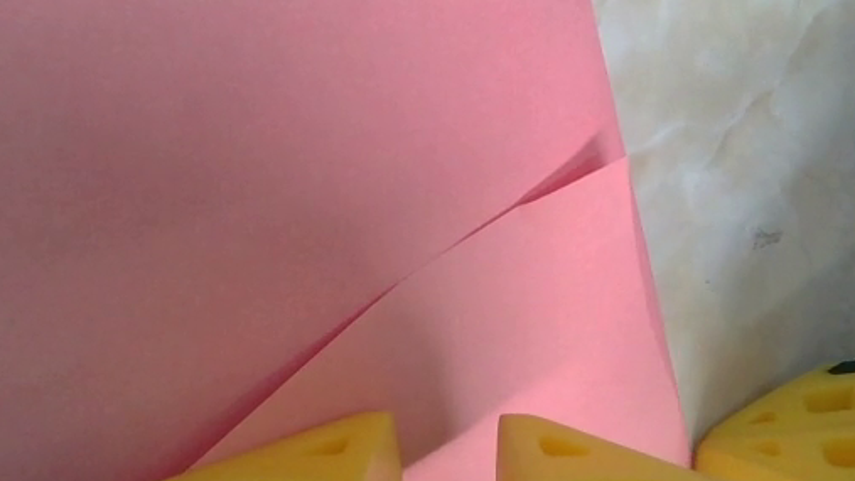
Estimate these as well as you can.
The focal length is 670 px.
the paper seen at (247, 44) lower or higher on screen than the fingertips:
higher
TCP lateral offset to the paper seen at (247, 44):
0.9in to the left
